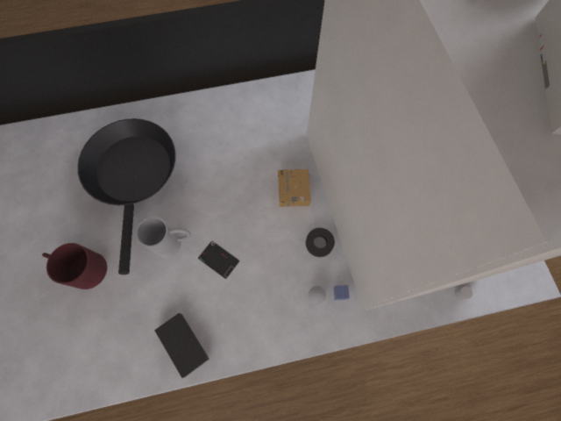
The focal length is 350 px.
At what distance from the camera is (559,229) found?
0.252 m

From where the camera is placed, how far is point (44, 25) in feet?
7.271

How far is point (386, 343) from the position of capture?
1596mm

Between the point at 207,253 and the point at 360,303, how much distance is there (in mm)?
373

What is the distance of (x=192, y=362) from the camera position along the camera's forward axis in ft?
2.407

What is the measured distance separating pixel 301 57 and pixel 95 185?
0.658 m

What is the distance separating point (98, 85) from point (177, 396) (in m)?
1.265

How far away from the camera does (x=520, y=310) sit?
5.404ft

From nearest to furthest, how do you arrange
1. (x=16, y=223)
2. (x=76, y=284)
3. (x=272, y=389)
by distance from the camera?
(x=76, y=284) < (x=16, y=223) < (x=272, y=389)

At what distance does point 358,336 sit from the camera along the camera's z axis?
781mm

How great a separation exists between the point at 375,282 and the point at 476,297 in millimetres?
316

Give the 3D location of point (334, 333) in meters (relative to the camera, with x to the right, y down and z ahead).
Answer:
(0.119, 0.272, 0.783)

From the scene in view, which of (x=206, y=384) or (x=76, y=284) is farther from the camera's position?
(x=206, y=384)

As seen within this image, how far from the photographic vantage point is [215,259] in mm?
837

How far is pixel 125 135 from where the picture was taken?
0.939m

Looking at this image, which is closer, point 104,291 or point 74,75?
point 104,291

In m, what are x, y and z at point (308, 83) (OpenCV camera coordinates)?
(0.081, -0.360, 1.010)
